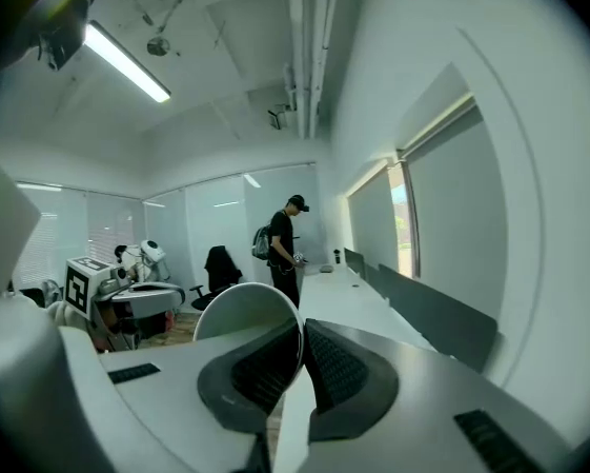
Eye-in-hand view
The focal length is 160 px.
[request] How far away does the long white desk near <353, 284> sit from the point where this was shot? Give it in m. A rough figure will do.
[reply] The camera is 1.42m from the long white desk near <353, 284>.
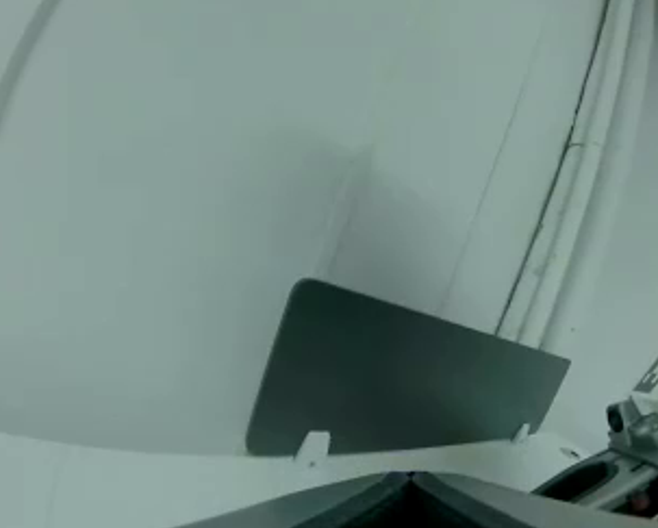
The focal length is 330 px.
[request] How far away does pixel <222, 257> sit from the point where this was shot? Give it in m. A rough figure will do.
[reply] The camera is 0.44m from pixel <222, 257>.
